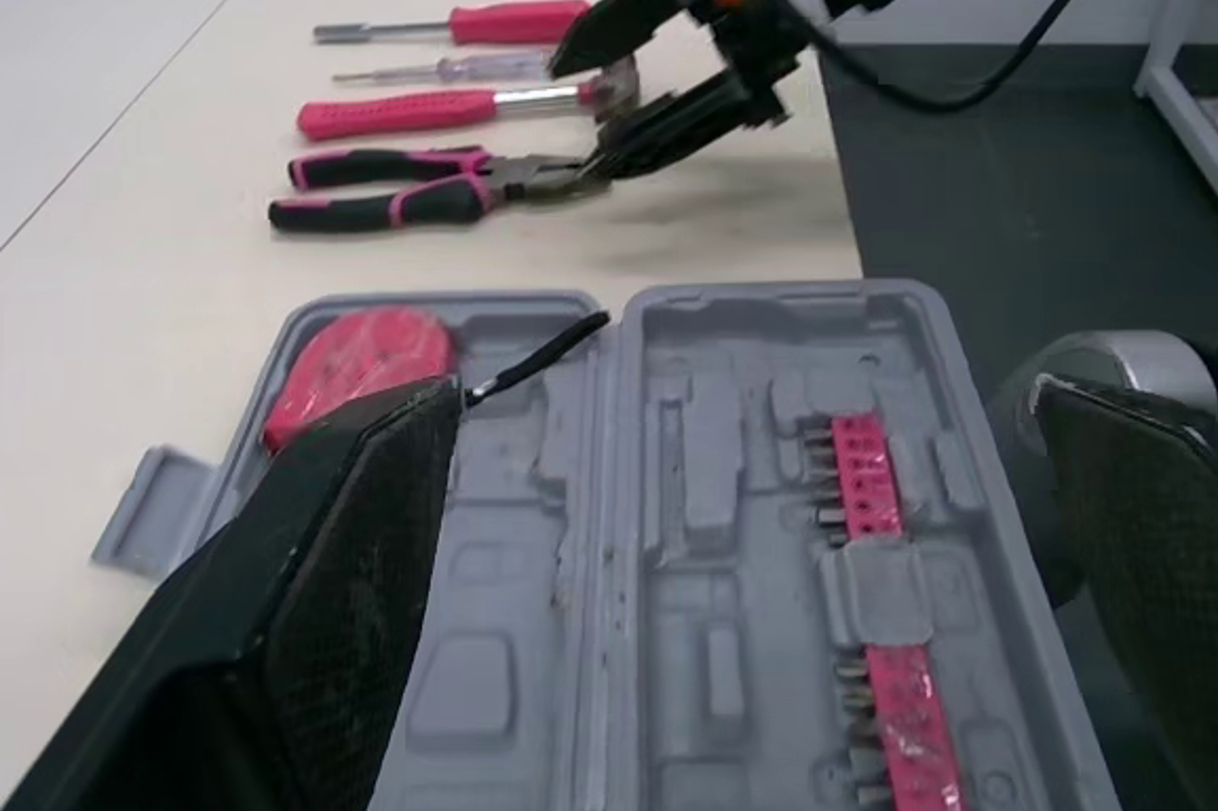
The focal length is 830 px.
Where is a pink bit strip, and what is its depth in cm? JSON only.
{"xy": [912, 723], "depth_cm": 20.6}
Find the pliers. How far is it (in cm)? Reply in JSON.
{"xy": [467, 182], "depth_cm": 37.7}
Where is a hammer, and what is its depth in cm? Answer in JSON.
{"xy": [606, 93], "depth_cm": 43.7}
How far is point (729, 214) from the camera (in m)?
0.383
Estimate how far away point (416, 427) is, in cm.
8.6
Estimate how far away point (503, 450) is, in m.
0.281
